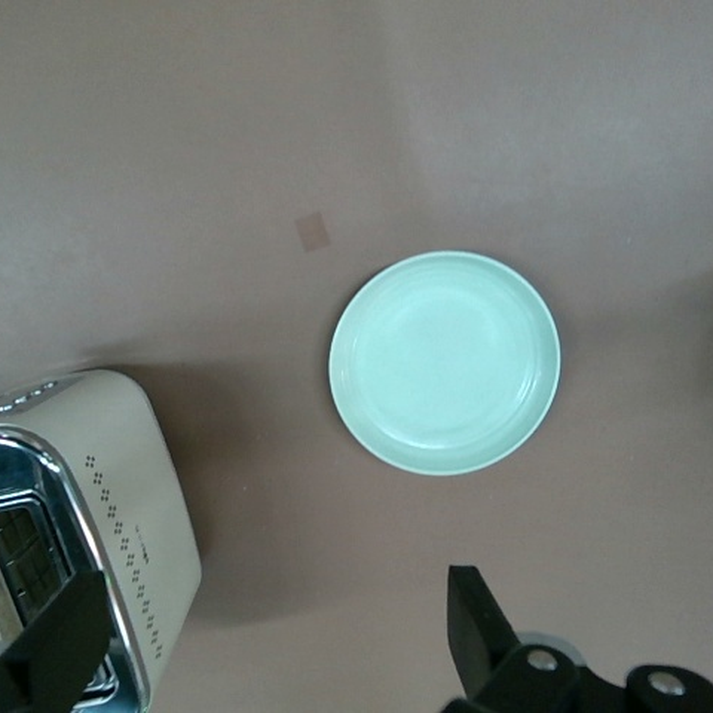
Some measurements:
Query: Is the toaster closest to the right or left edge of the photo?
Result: left
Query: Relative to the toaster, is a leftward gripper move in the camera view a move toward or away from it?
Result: toward
